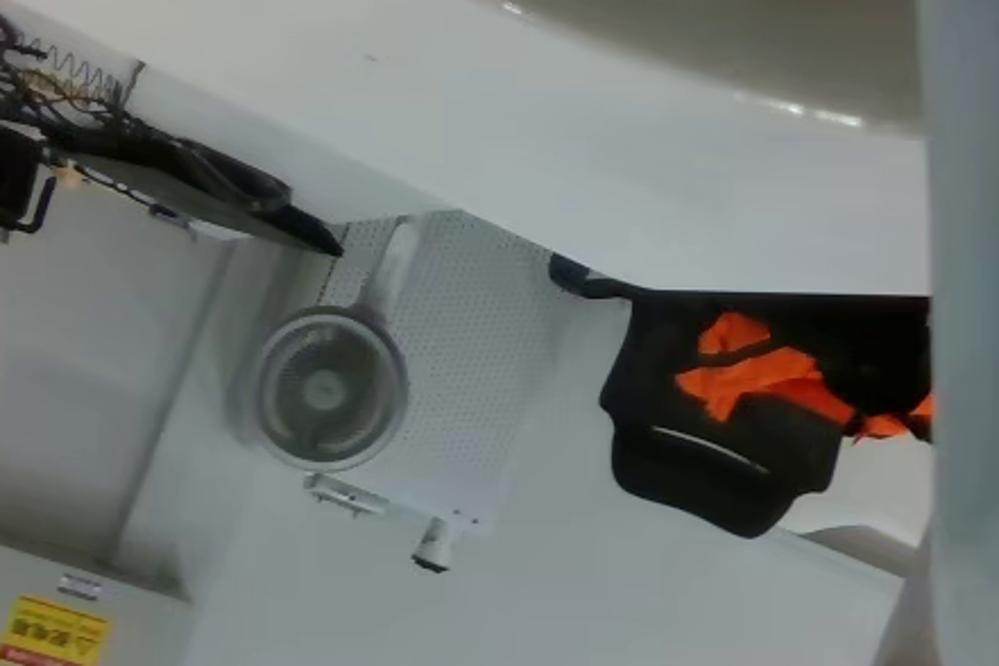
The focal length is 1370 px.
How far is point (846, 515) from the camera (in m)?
2.402
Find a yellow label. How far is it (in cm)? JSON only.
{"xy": [48, 637], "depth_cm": 241.8}
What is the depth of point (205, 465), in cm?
248.2
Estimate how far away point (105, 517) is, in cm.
245.4
